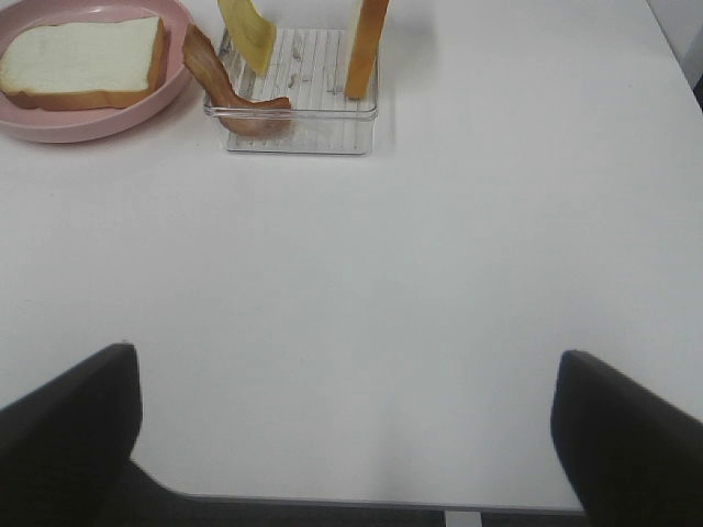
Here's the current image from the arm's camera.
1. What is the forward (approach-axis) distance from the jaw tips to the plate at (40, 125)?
The along-axis distance from the fingertips to the plate works out to 33.9 cm.
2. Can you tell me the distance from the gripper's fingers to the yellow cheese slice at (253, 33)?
Distance from the fingertips to the yellow cheese slice at (253, 33): 44.7 cm.
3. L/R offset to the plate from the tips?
The left/right displacement of the plate relative to the tool tip is 23.5 cm to the left.
